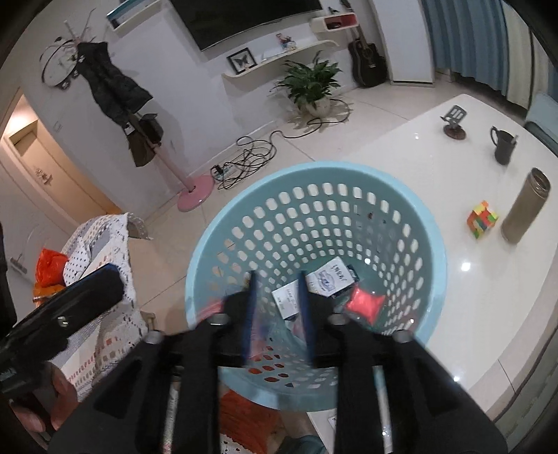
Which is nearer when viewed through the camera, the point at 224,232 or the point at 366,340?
the point at 366,340

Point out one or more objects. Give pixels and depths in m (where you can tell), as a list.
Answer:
- red wrapper [364,302]: 0.309 m
- colourful cube [482,220]
- metal flask [526,206]
- light blue perforated basket [348,171]: 0.241 m
- small stand [453,122]
- dark mug [503,147]

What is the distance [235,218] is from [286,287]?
0.149 metres

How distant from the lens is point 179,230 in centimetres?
144.9

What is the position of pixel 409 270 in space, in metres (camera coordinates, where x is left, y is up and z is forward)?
(-0.147, -0.048, 0.207)

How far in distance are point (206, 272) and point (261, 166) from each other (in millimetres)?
1315

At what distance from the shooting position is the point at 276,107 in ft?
5.401

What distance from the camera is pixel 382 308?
310 mm

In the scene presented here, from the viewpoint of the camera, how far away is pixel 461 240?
1.148 feet

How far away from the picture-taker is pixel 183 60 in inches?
43.03

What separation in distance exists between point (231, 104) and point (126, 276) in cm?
167.3

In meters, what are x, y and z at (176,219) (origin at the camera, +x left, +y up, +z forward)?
(0.797, 0.061, 1.545)

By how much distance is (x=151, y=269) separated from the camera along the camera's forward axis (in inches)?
53.09

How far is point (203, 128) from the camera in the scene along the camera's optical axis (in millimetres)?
1527

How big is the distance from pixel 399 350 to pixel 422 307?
0.109m

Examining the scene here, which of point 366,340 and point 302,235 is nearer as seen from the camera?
point 366,340

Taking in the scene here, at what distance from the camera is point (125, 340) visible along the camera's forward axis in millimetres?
141

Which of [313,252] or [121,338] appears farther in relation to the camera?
[313,252]
